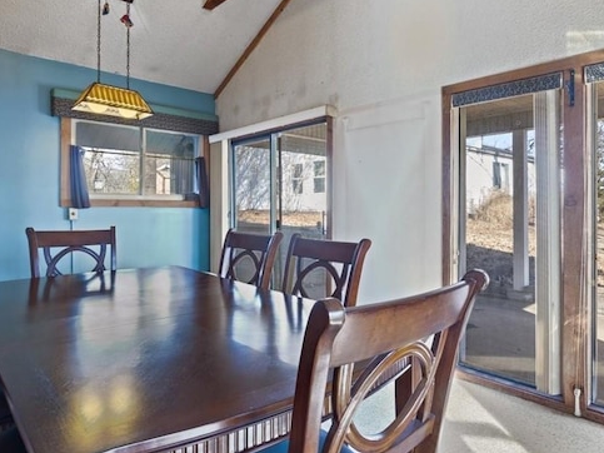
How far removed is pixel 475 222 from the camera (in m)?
2.78

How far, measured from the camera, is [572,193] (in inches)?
88.8

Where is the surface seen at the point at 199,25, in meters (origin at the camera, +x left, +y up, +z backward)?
(1.02, 2.01, -4.14)

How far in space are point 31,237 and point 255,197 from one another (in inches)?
98.9

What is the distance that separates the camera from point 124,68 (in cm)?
443

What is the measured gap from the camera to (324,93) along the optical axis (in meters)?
3.71

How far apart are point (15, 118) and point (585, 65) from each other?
14.8 ft

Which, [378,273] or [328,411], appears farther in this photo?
[378,273]

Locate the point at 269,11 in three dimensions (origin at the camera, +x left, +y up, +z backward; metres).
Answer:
(0.33, 2.20, -4.20)

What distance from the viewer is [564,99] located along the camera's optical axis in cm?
226

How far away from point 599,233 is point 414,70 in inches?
64.3

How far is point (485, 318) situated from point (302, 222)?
75.6 inches

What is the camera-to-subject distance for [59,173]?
4121mm

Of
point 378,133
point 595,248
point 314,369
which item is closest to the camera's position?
point 314,369

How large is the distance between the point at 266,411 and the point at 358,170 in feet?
9.20

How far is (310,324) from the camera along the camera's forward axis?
550 mm

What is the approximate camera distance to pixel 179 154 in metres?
5.03

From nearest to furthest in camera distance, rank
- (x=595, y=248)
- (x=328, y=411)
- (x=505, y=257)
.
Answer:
(x=328, y=411) → (x=595, y=248) → (x=505, y=257)

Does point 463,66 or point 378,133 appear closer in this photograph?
point 463,66

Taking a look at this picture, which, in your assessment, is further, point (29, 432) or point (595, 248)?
point (595, 248)

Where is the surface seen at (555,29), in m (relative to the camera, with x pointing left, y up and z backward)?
(-1.44, 1.12, -2.28)

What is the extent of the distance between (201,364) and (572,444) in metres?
1.96

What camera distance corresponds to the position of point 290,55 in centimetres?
407
